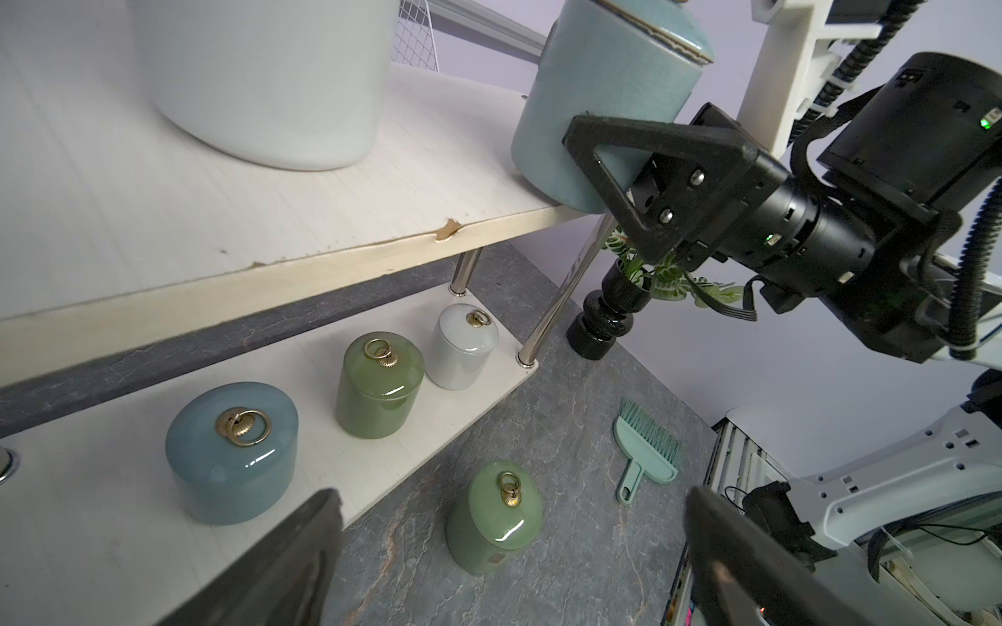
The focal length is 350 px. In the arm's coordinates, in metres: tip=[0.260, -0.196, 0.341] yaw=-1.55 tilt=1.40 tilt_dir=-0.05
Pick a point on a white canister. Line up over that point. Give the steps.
White canister: at (464, 342)
Where the gripper would land: below the picture
Offset right in the picture: about 0.022 m
Offset up in the picture: about 0.245 m
Picture right, in the arm's axes = (cos(yaw), sin(yaw)) = (cos(-1.55), sin(-1.55)) = (0.021, -1.000)
Picture up, in the arm's axes = (-sin(yaw), cos(yaw)) = (1.000, 0.021)
Move = offset right * picture right + offset up * picture up = 0.022 * (0.021, -1.000) + 0.245 * (1.000, 0.021) = (0.245, -0.017) m
New position = tip + move = (0.260, -0.196) + (0.245, -0.017) = (0.505, -0.213) m
Distance to move = sqrt(0.245^2 + (-0.017)^2) = 0.246 m
Lined up before the move (within 0.02 m)? 0.246 >= 0.02, so no
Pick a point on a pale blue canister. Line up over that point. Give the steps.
Pale blue canister: at (235, 431)
Where the gripper would land: below the picture
Offset right in the picture: about -0.129 m
Offset up in the picture: about 0.098 m
Picture right, in the arm's axes = (cos(yaw), sin(yaw)) = (cos(-1.55), sin(-1.55)) = (0.021, -1.000)
Picture up, in the arm's axes = (-sin(yaw), cos(yaw)) = (1.000, 0.021)
Move = offset right * picture right + offset up * picture up = -0.129 * (0.021, -1.000) + 0.098 * (1.000, 0.021) = (0.095, 0.131) m
New position = tip + move = (0.260, -0.196) + (0.095, 0.131) = (0.355, -0.065) m
Distance to move = sqrt(0.095^2 + 0.131^2) = 0.162 m
Lined up before the move (within 0.02 m)? 0.162 >= 0.02, so no
